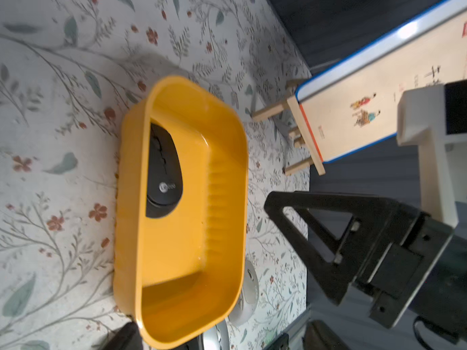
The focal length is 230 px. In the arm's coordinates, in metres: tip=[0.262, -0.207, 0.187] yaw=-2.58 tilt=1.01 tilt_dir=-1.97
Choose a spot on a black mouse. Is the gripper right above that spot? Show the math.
Black mouse: at (164, 168)
Where the gripper would land: (65, 270)
Gap right in the picture ~ 0.078 m
Gap up in the picture ~ 0.092 m
Picture right, in the arm's axes = (cos(yaw), sin(yaw)) = (cos(-2.58), sin(-2.58)) = (-0.846, -0.533)
Picture up, in the arm's axes = (-sin(yaw), cos(yaw)) = (0.533, -0.846)
Move = gap right * picture right + gap up * picture up = 0.078 * (-0.846, -0.533) + 0.092 * (0.533, -0.846) = (-0.017, -0.119) m
Target = tip + move = (0.262, -0.207) + (-0.017, -0.119) = (0.245, -0.326) m
Length of the move = sqrt((-0.017)**2 + (-0.119)**2) = 0.120 m
Lined up (within 0.02 m)? 0.120 >= 0.02, so no
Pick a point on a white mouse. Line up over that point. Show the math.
White mouse: at (241, 314)
Where the gripper would land: (65, 270)
Gap right in the picture ~ 0.245 m
Gap up in the picture ~ -0.109 m
Picture right, in the arm's axes = (cos(yaw), sin(yaw)) = (cos(-2.58), sin(-2.58)) = (-0.846, -0.533)
Picture up, in the arm's axes = (-sin(yaw), cos(yaw)) = (0.533, -0.846)
Move = gap right * picture right + gap up * picture up = 0.245 * (-0.846, -0.533) + (-0.109) * (0.533, -0.846) = (-0.265, -0.038) m
Target = tip + move = (0.262, -0.207) + (-0.265, -0.038) = (-0.003, -0.245) m
Length of the move = sqrt((-0.265)**2 + (-0.038)**2) = 0.268 m
Lined up before the move (within 0.02 m)? 0.268 >= 0.02, so no
